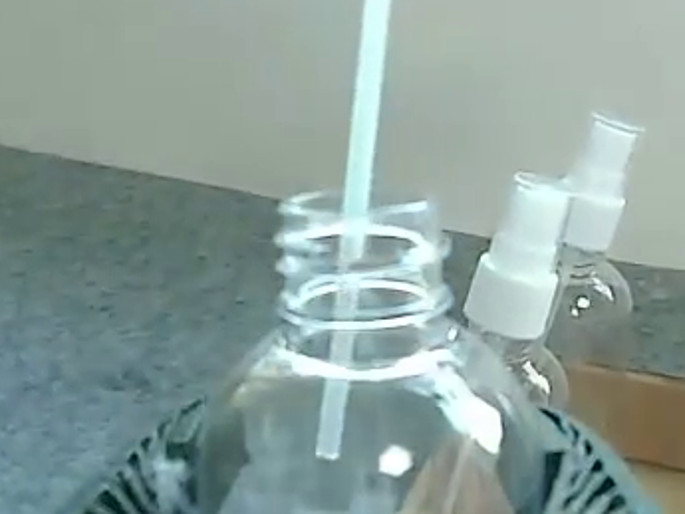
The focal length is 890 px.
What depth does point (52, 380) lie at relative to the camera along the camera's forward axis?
16.57 inches

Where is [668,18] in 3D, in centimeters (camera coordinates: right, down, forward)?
(15.8, -11.6, 42.6)

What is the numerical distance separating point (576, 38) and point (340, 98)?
148 mm

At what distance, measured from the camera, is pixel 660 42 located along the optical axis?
43.3cm

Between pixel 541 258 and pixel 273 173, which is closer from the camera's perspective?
pixel 541 258

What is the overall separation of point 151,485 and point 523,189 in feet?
0.520

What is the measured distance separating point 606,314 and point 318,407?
0.726ft

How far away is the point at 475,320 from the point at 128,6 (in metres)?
0.421

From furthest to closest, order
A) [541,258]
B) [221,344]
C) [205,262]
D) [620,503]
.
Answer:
1. [205,262]
2. [221,344]
3. [541,258]
4. [620,503]

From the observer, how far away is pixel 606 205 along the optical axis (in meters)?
0.276

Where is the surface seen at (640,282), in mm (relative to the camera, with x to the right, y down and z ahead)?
(157, 14, 463)

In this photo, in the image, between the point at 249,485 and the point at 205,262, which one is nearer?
the point at 249,485

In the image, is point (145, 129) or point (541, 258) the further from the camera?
point (145, 129)

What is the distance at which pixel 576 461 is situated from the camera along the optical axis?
0.331 ft

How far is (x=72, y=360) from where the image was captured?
43.3cm

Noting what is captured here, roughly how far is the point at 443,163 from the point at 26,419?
26.2 centimetres

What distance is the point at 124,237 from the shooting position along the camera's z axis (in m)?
0.545

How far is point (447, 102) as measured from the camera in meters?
0.502

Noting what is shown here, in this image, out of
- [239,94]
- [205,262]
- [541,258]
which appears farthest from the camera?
[239,94]

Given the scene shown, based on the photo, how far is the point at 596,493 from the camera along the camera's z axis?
0.096 m

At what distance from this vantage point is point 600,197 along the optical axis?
0.904 feet

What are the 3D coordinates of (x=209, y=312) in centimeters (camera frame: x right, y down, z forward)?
(-6.8, 2.8, 46.3)

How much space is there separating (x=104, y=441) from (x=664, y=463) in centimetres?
22.5
